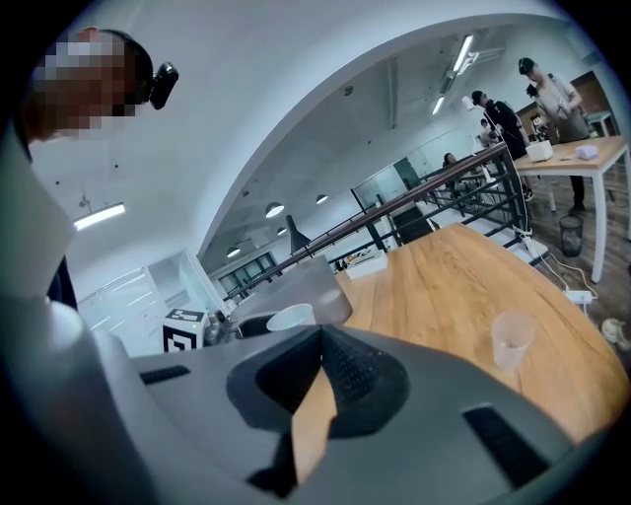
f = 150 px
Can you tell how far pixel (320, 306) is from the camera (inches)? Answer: 17.2 inches
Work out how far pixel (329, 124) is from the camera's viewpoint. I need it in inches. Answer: 122.5 inches
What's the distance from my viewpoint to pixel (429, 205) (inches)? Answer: 150.6 inches
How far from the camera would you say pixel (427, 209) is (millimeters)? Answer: 3815 millimeters
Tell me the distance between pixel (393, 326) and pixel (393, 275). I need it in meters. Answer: 0.275 meters
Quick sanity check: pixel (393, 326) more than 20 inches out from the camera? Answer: No
